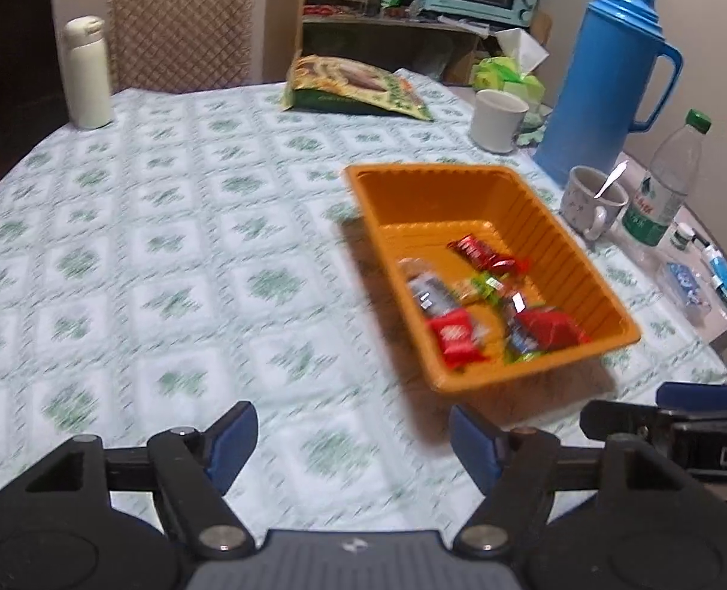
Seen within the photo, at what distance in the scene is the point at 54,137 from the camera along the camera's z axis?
566 millimetres

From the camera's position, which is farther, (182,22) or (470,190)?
(182,22)

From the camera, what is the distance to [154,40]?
1.029 meters

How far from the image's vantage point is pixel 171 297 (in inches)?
15.04

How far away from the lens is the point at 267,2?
4.078ft

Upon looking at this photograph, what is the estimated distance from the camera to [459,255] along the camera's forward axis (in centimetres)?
47.4

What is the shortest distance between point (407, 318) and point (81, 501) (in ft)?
0.907

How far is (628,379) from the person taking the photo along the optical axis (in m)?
0.386

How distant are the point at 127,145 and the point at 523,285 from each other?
0.561 m

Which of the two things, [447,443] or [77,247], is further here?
[77,247]

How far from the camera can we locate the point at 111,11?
2.968ft

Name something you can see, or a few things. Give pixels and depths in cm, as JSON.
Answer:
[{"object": "tablecloth", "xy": [138, 257], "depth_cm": 41.2}, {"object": "orange tray", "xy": [576, 257], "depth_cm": 40.6}, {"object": "snacks", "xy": [490, 285], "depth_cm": 42.2}]

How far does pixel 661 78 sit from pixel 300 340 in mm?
1181

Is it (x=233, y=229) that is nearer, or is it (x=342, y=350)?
(x=342, y=350)

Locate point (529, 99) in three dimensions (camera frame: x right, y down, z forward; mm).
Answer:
(323, -381, 766)

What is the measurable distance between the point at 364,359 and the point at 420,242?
0.557 feet

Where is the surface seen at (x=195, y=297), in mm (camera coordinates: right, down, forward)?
(-153, 2, 386)

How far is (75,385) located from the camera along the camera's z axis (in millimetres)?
305
